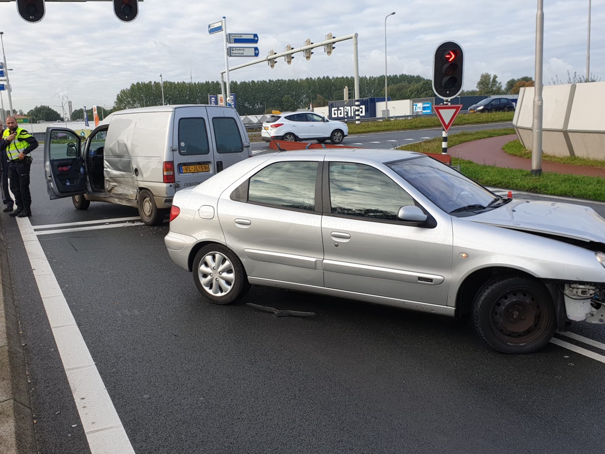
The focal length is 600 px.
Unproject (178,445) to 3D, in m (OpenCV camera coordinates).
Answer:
(-0.73, 1.28, 3.54)

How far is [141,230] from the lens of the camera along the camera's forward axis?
1052 centimetres

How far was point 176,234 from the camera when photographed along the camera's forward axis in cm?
632

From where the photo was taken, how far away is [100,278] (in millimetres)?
7359

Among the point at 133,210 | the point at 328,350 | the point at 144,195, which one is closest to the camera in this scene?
the point at 328,350

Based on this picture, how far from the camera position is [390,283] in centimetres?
502

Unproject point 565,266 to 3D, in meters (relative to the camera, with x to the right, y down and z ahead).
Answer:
(1.89, 0.29, 4.33)

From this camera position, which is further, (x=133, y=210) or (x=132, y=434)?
(x=133, y=210)

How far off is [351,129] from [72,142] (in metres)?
27.0

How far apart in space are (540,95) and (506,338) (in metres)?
11.2

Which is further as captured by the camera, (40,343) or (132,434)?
(40,343)

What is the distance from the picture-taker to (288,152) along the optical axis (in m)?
6.09

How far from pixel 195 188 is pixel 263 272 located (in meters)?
1.36

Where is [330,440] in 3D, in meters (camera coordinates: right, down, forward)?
(0.16, 1.25, 3.52)

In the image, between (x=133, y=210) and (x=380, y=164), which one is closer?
(x=380, y=164)

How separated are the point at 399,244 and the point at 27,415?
9.75 feet

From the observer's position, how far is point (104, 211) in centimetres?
1291

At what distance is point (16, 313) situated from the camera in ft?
19.5

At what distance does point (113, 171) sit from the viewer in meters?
11.3

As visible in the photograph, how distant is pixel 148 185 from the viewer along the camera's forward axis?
10.4 metres

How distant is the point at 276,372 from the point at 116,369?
4.12ft

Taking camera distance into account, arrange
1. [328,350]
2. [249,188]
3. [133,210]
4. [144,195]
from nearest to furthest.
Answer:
[328,350], [249,188], [144,195], [133,210]

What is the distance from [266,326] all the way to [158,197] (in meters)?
5.45
